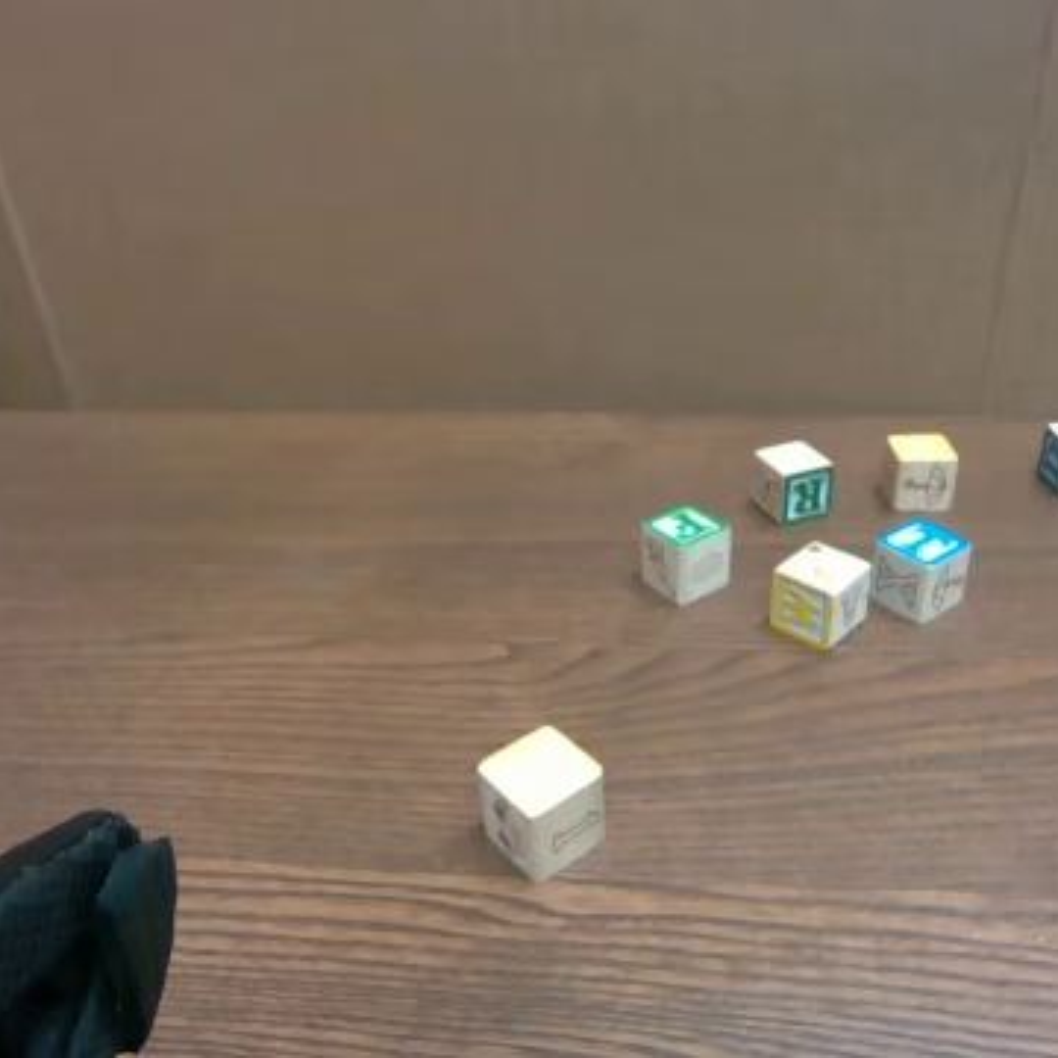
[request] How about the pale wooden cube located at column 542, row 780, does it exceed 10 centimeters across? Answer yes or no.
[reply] no
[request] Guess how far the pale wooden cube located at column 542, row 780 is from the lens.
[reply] The depth is 29.7 centimeters.
